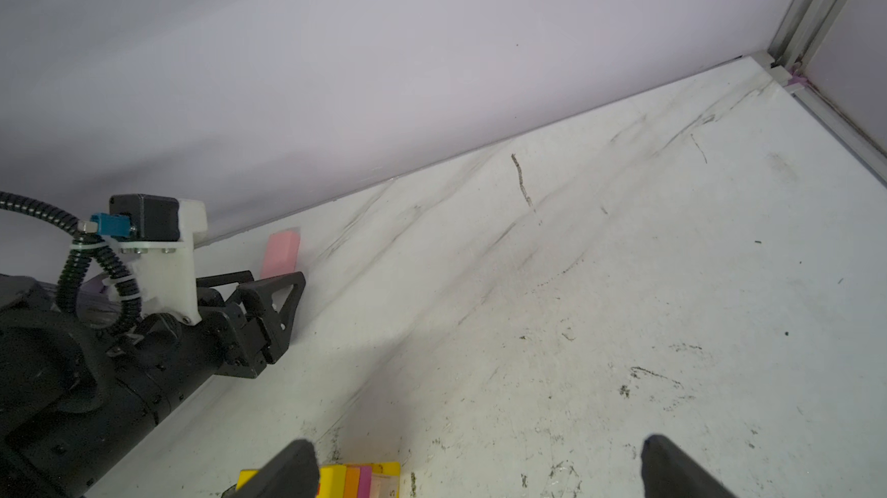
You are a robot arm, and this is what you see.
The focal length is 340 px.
1. am i left of the pink block @ 366,468
Answer yes or no.
No
2. If the gripper moves 40 mm in the direction it points, is it still short of the pink block @ 366,468, or not? Answer yes or no.
Yes
